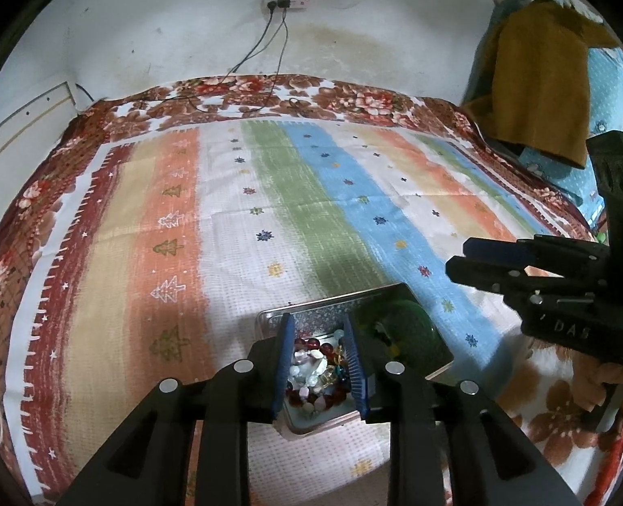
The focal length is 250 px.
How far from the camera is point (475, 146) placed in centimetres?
94.4

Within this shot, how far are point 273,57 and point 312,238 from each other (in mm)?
970

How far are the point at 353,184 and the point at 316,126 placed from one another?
327mm

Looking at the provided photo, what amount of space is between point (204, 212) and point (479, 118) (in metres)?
1.505

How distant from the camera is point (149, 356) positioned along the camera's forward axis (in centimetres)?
18.9

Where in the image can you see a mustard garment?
[541,74]

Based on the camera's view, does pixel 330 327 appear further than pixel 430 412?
Yes

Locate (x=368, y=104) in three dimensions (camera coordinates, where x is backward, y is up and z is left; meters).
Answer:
(-0.897, 0.628, -0.236)

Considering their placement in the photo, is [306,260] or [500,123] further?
[500,123]

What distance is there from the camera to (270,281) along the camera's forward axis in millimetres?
283

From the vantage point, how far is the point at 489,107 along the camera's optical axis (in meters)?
0.970

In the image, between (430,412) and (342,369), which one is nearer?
(430,412)

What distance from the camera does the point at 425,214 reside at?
44.0 cm

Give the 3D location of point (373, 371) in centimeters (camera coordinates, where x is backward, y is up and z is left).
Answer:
(-7.5, -4.0, -2.0)

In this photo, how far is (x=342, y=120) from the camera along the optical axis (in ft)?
2.530

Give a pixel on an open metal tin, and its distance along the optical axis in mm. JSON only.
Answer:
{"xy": [271, 316], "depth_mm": 180}

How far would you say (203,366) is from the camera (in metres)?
0.196

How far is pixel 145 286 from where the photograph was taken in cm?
24.2

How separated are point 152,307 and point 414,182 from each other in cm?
55.4
